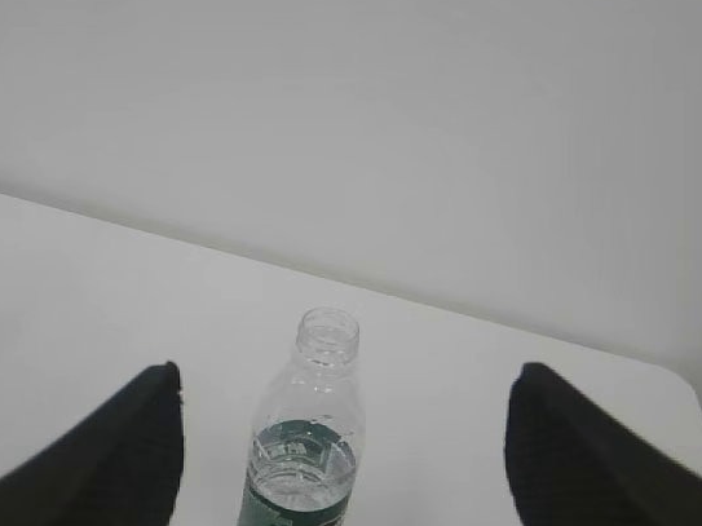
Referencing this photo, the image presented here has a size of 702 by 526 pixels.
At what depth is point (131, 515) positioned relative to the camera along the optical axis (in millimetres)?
94

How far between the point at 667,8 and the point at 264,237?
390 mm

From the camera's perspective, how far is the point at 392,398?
0.51 m

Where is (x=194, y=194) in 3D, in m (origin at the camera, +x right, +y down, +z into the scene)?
(-0.153, -0.067, 0.619)

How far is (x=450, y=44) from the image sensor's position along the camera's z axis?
489mm

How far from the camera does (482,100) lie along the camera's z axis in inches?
20.03

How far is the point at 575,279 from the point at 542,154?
0.431ft

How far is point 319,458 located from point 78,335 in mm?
278

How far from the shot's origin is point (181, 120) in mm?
574

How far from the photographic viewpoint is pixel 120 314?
53.5 centimetres

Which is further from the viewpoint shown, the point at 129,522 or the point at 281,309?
the point at 281,309

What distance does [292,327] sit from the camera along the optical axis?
560mm

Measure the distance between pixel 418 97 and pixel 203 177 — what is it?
0.726 feet

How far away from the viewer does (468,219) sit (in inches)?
22.62

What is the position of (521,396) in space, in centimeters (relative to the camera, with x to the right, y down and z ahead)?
(3.0, 2.3, 11.2)

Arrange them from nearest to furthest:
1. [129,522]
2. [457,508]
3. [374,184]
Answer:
[129,522]
[457,508]
[374,184]

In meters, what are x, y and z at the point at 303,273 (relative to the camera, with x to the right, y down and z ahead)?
(-0.047, 0.010, 0.627)

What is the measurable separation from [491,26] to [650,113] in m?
0.14

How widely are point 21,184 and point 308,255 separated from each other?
12.01 inches

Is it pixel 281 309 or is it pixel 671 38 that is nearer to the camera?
pixel 671 38

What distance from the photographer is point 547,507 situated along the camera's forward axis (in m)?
0.10

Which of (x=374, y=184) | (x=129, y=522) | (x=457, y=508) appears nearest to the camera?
(x=129, y=522)

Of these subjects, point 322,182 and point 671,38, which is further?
point 322,182
